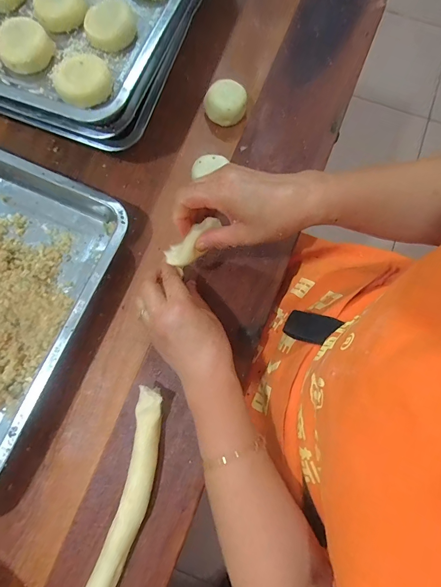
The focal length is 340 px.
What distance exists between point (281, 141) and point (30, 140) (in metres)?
0.338

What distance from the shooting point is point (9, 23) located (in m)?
0.391

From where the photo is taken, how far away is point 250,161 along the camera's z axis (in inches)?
18.02

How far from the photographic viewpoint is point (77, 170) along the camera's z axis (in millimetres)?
446

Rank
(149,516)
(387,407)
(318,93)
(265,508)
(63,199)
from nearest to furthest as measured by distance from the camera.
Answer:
1. (387,407)
2. (265,508)
3. (149,516)
4. (63,199)
5. (318,93)

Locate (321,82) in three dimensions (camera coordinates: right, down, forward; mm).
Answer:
(143, -298, 480)

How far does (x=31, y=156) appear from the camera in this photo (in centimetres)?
45.4

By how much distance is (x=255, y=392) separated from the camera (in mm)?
420

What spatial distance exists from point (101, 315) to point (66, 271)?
6.9 cm

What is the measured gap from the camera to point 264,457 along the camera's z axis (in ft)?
1.051

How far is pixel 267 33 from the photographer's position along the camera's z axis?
0.495 metres

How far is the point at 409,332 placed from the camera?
0.193 meters

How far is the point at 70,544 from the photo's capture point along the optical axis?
1.248ft

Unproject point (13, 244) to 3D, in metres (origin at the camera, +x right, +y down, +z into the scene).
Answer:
(-0.256, -0.061, 0.421)

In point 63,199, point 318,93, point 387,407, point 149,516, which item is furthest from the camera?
point 318,93

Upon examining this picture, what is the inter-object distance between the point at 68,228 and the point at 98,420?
23.7 centimetres

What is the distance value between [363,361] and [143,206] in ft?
1.096

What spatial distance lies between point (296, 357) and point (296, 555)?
17.2cm

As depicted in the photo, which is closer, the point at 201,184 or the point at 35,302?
the point at 201,184

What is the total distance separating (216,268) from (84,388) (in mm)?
215

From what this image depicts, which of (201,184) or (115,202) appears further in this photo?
(115,202)

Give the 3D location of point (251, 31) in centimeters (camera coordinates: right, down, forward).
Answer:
(4.6, -38.7, 50.1)

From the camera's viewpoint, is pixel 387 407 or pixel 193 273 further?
pixel 193 273
